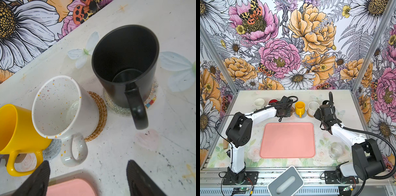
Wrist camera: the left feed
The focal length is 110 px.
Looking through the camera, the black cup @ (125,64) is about 20 cm away.
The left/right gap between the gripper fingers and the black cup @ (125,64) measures 7 cm right.
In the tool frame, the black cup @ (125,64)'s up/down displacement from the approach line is 6 cm up.
